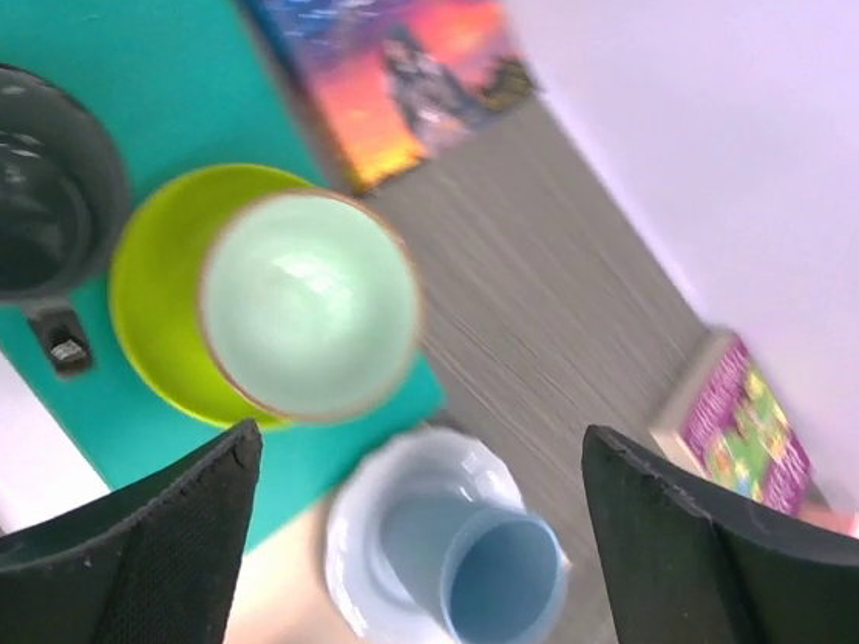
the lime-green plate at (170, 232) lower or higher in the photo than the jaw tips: higher
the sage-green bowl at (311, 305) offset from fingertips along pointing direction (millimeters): 169
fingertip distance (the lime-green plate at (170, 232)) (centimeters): 24.3
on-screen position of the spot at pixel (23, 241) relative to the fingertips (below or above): above
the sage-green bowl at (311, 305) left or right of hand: left
